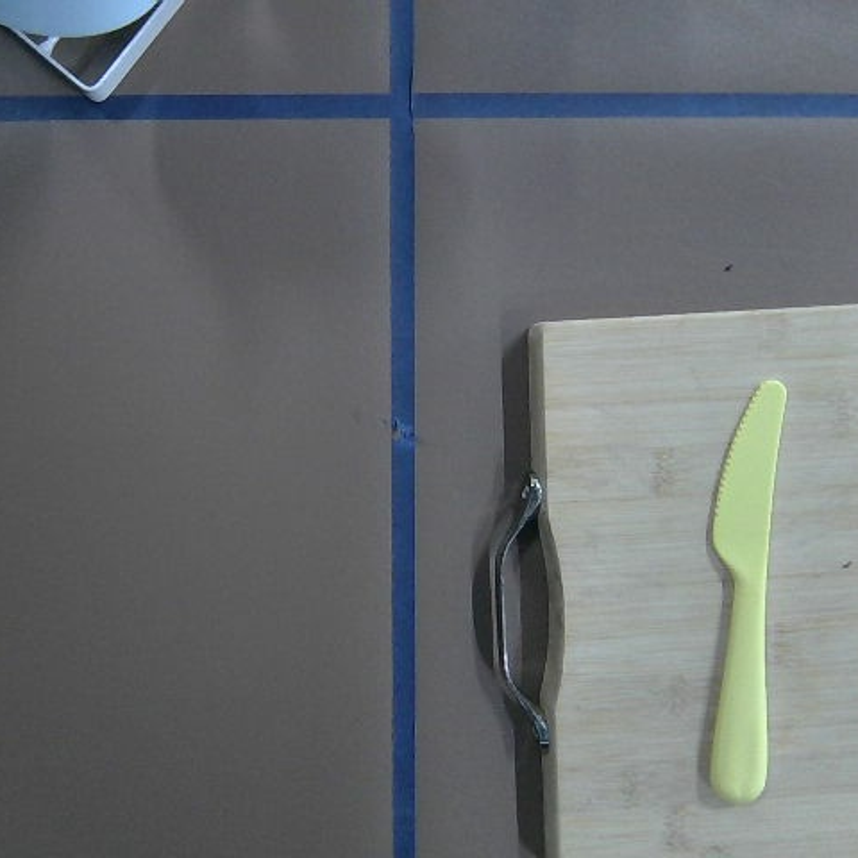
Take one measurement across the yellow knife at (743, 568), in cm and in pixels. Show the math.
Physical size: about 16.7 cm
Opposite edges: (732, 801), (752, 400)
Apparent size = sqrt((752 - 732)^2 + (801 - 400)^2) = 401 px
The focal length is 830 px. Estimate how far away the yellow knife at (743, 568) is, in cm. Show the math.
Depth = focal length * physical size / apparent size = 830 * 16.7 / 401 = 34.6 cm
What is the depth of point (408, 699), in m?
0.356
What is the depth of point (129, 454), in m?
0.348
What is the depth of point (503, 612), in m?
0.354
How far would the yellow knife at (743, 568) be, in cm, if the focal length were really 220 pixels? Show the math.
Depth = focal length * physical size / apparent size = 220 * 16.7 / 401 = 9.2 cm
